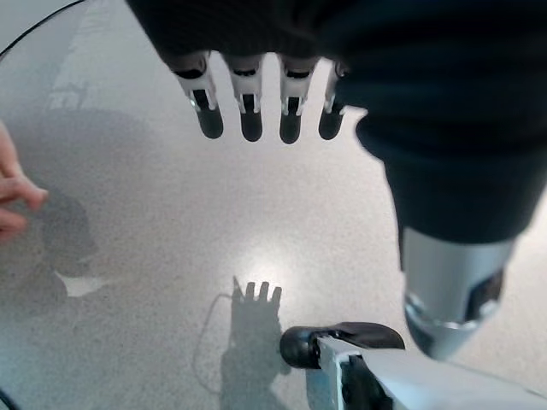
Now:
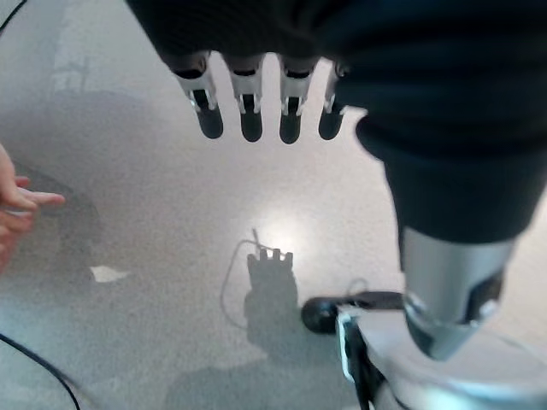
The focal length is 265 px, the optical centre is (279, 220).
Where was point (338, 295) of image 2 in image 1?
[317, 325]
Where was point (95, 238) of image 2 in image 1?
[68, 255]
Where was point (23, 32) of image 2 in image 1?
[27, 53]
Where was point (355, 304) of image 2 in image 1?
[336, 334]
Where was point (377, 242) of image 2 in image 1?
[361, 272]
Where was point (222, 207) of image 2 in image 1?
[205, 229]
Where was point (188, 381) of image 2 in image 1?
out of view
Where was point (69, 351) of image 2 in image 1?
[23, 377]
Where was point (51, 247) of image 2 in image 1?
[21, 262]
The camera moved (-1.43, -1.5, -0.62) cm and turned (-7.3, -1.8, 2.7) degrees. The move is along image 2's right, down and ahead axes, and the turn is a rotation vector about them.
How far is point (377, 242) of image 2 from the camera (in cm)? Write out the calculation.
In image 1: (361, 272)
Lens distortion: small
Without the rotation = (361, 272) rotated by (7.3, 1.8, -2.7) degrees = (370, 234)
Parallax in y = 234 - 242 = -8 px, too small to triangulate
Estimated depth: about 47.6 cm
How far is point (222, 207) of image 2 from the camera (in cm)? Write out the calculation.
In image 1: (205, 229)
Lens distortion: small
Without the rotation = (205, 229) rotated by (7.3, 1.8, -2.7) degrees = (213, 199)
Parallax in x = 213 - 222 = -9 px, too small to triangulate
Estimated depth: about 49.2 cm
